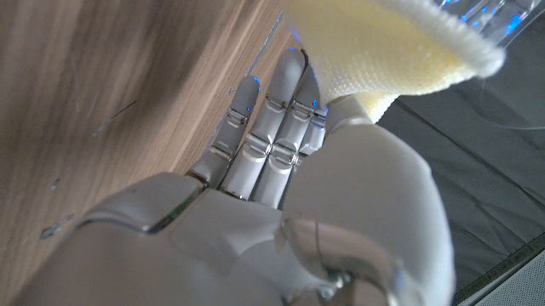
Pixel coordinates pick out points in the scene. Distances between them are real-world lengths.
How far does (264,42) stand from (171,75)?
176 millimetres

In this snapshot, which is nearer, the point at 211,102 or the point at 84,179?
the point at 84,179

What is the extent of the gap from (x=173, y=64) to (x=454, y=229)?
0.789m

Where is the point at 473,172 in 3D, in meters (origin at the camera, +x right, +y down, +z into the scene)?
(0.537, 0.032, 0.516)

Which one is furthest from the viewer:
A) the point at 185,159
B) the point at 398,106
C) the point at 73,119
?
the point at 398,106

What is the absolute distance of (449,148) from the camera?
51.1 cm

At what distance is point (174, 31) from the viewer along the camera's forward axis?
0.470 ft

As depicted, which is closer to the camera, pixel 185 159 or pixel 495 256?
pixel 185 159

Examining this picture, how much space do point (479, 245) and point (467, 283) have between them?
137 mm

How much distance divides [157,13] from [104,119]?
0.078 metres

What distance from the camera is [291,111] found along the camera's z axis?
0.392 feet

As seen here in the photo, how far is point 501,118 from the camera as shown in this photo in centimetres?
47.4

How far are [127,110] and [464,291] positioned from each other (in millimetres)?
968

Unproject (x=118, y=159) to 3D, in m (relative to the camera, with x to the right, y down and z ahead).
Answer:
(-0.143, 0.000, 0.172)

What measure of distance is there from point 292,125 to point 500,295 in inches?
38.73

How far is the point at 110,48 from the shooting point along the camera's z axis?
0.368 ft

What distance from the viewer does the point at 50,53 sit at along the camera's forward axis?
0.299 feet

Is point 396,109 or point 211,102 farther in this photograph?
point 396,109

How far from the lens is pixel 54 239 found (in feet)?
0.528

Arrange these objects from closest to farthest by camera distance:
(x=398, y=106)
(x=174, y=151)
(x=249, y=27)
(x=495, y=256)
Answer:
(x=249, y=27), (x=174, y=151), (x=398, y=106), (x=495, y=256)

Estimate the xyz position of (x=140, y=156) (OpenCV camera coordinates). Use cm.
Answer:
(-14.2, -0.3, 19.7)

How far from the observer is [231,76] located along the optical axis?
0.869ft

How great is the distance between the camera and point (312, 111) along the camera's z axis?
0.120 meters
